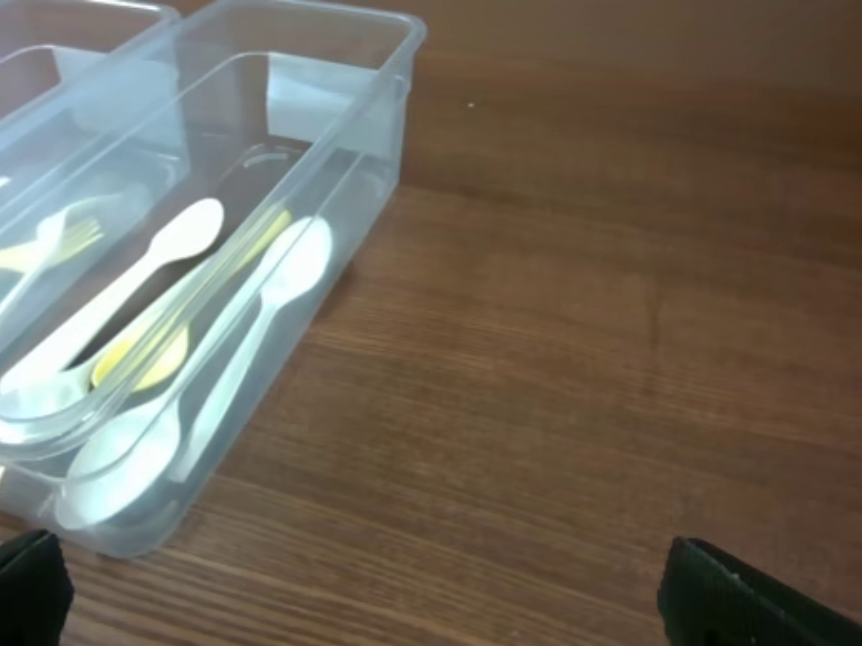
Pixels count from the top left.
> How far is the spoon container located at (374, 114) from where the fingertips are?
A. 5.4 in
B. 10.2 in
B
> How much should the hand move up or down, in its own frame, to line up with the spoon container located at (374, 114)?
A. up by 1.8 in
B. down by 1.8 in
A
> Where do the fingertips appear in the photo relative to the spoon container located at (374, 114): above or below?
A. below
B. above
A
